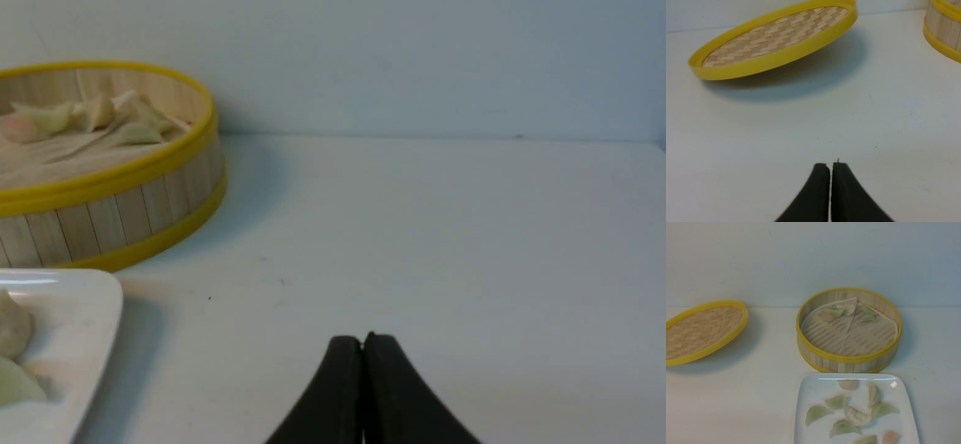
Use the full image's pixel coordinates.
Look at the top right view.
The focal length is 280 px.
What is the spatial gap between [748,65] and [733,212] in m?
0.15

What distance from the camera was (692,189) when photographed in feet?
0.91

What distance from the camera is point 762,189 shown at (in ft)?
0.88

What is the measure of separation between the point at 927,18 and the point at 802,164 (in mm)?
329

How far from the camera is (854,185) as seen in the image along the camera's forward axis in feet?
0.31

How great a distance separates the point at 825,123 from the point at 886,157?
8.4 cm

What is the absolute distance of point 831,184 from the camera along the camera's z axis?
103 mm

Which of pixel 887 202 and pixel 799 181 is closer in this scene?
pixel 887 202

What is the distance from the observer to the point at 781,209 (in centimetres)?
25.1

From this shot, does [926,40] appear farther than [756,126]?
Yes

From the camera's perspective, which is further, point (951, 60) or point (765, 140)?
point (951, 60)

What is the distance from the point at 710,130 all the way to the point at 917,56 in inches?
12.33

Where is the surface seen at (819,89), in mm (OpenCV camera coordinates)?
(8, -29, 382)

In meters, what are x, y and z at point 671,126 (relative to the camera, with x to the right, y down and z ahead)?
(-0.174, 0.019, 0.349)

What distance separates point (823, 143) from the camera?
1.003 ft

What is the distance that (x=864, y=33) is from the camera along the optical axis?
0.50m

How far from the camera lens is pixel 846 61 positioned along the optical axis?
43.1cm
